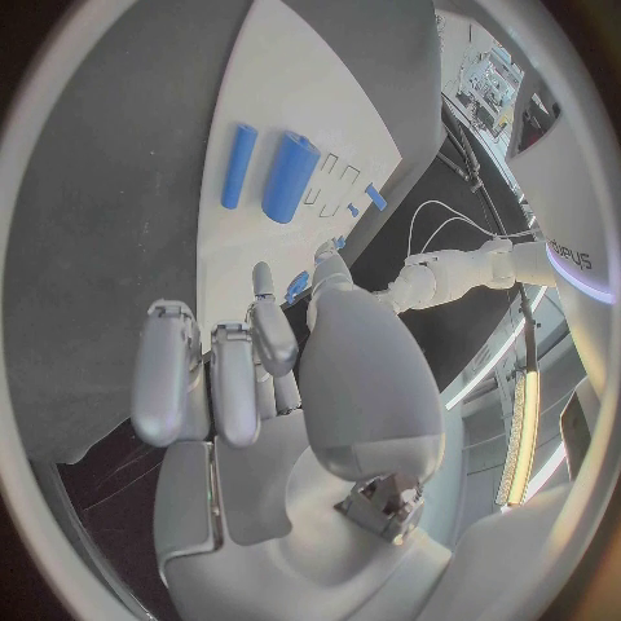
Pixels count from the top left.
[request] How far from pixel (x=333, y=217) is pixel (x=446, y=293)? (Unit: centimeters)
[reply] 32.7cm.
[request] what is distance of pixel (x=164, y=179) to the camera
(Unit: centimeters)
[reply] 7.9cm.
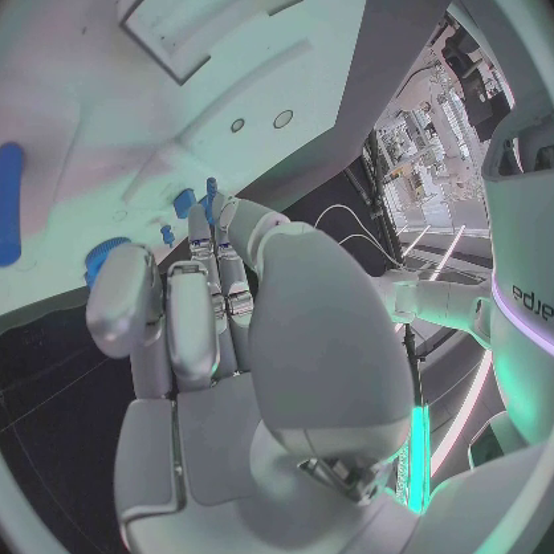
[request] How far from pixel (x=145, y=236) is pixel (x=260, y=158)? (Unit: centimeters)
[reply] 17.3cm.
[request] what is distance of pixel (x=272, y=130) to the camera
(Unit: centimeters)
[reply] 16.1cm.
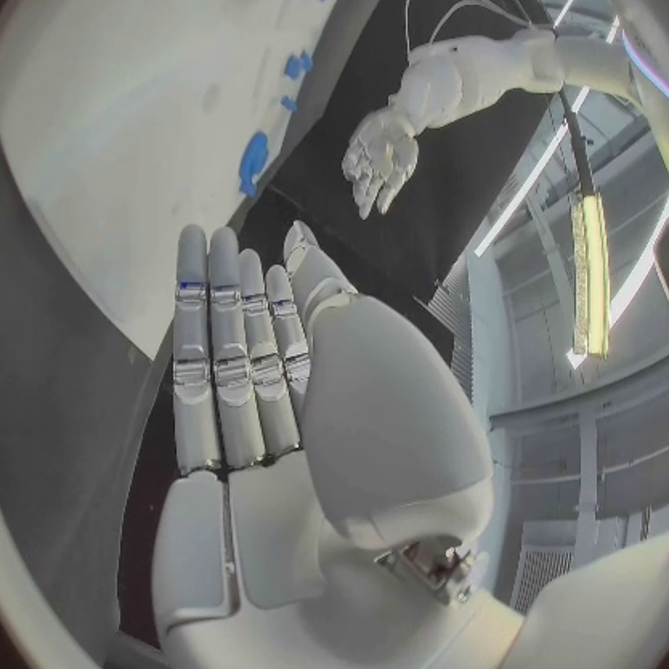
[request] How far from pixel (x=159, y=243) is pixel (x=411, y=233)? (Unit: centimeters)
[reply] 110.8cm.
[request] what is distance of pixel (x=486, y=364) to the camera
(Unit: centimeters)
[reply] 173.0cm.
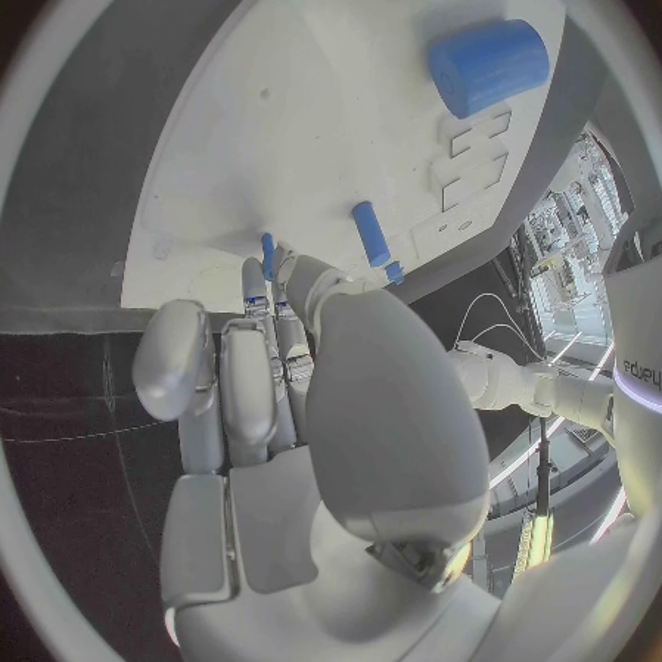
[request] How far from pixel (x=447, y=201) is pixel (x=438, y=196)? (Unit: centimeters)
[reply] 0.9cm.
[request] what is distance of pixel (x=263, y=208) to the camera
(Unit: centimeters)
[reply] 12.5cm.
